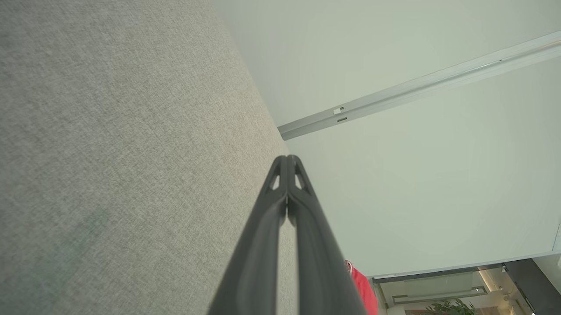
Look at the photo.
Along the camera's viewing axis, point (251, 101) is 34.7 centimetres out.
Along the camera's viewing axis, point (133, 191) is 13.9 centimetres out.
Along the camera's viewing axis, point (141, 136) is 15.4 centimetres out.
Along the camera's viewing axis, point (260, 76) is 63.6 centimetres out.
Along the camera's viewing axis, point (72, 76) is 12.2 centimetres out.
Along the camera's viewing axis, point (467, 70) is 50.9 centimetres out.
